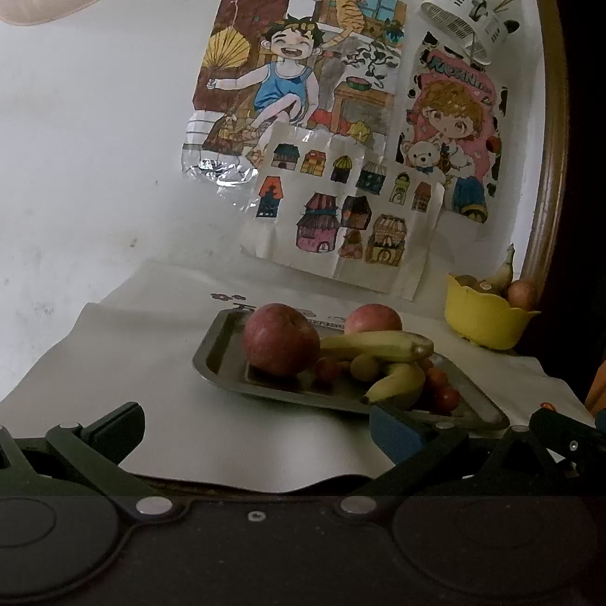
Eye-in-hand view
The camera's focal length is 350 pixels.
Q1. Starting at the middle of the photo, does the path to the yellow bowl @ (x=485, y=318) head towards or away from the left border?
A1. away from

Q2. Wiping the photo from its right edge toward its left edge, which gets reached sooner, the yellow-green banana @ (x=391, y=346) or the dark red apple @ (x=280, y=341)?
A2. the yellow-green banana

Q3. Hauling the yellow-green banana @ (x=391, y=346) over to the dark red apple @ (x=280, y=341), which side of the yellow-green banana @ (x=391, y=346) is the trailing side, left or right?
A3. right

Q4. Say the yellow bowl @ (x=485, y=318) is blown leftward. Does it drift toward the middle or the edge of the image?
A4. the middle

